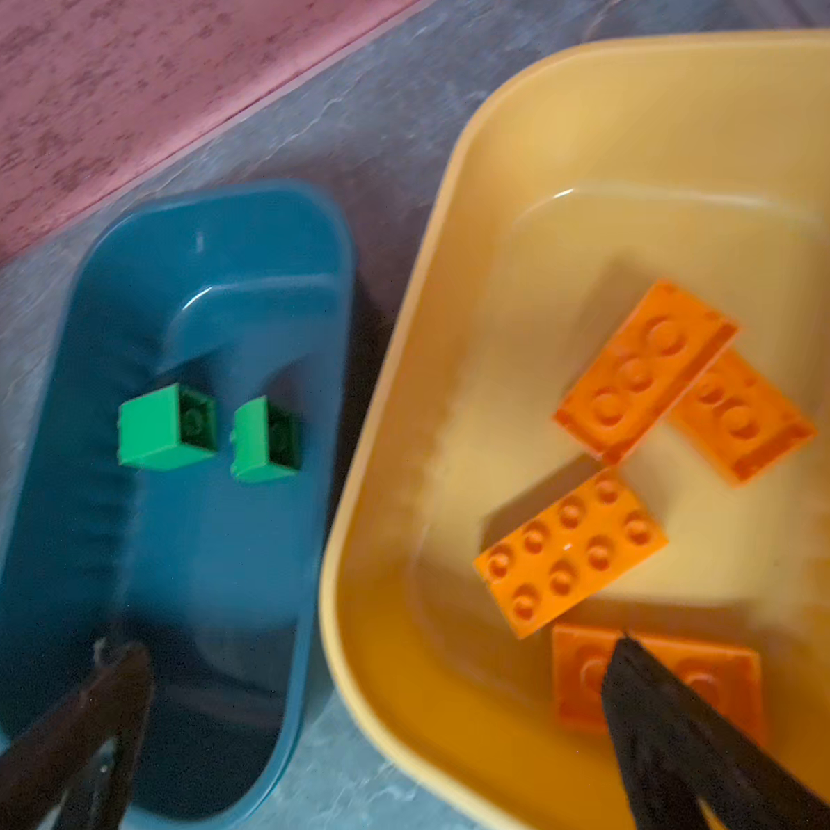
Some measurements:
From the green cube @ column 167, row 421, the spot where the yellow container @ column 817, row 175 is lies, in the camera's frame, 0.27 m to the right, 0.09 m up and 0.07 m back.
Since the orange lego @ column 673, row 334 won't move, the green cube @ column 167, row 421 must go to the right in the image to meet it.
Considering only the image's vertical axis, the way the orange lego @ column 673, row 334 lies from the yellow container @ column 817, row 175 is down.
